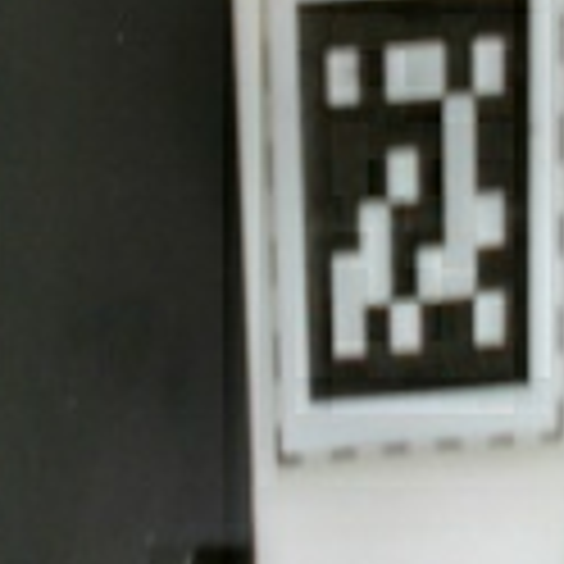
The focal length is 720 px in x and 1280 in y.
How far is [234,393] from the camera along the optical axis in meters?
0.125

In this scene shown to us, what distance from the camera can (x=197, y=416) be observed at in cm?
12.6

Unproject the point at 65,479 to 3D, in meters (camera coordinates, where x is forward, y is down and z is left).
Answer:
(0.129, 0.019, 0.036)

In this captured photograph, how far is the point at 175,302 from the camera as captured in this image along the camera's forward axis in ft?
0.406

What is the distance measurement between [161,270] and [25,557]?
37 millimetres

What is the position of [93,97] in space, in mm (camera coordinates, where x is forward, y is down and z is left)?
(121, -17, 30)

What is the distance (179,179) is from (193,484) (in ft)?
0.098

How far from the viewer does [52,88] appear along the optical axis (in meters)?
0.121

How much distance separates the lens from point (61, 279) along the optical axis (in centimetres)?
12.5

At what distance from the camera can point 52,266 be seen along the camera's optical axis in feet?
0.409

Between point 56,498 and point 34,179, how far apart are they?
0.101 ft

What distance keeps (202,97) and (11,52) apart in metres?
0.030

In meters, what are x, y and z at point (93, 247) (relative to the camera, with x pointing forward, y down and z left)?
(0.124, -0.003, 0.031)

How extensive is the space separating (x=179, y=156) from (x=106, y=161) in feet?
0.038

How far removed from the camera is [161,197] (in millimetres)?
122

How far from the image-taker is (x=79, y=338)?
0.126 meters

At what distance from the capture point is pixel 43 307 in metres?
0.126
